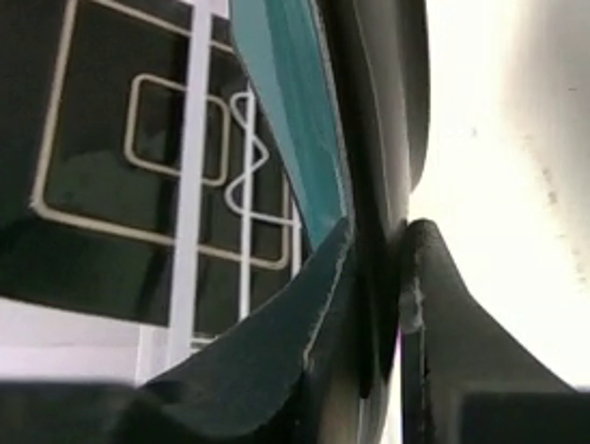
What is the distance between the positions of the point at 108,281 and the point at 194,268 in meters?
0.042

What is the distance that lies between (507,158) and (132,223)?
0.207 m

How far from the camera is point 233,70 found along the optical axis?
1.676ft

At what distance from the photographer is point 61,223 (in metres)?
0.430

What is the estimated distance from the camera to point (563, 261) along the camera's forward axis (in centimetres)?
28.0

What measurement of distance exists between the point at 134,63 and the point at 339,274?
39.3 centimetres

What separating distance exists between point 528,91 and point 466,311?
0.228 meters

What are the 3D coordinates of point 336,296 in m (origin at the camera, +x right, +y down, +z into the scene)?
(0.005, 0.009, 0.107)

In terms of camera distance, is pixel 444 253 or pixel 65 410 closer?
pixel 65 410

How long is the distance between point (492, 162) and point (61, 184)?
0.218 metres

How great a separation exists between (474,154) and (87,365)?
84.4 cm

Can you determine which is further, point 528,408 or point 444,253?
point 444,253

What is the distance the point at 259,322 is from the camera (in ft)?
0.327

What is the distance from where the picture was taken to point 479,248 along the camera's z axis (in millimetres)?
346

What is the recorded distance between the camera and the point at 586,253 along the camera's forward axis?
0.876ft

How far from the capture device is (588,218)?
266mm

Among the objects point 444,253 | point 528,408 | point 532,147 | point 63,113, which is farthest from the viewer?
point 63,113

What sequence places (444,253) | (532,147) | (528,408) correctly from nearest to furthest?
(528,408) → (444,253) → (532,147)

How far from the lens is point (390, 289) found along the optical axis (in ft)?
0.374

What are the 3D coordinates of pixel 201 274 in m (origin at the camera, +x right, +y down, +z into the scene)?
(-0.048, 0.027, 0.458)

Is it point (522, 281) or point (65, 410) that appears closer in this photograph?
point (65, 410)

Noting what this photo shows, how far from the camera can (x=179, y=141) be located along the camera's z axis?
477 mm

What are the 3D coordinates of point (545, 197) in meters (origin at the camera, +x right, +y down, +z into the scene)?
(0.089, -0.009, 0.294)
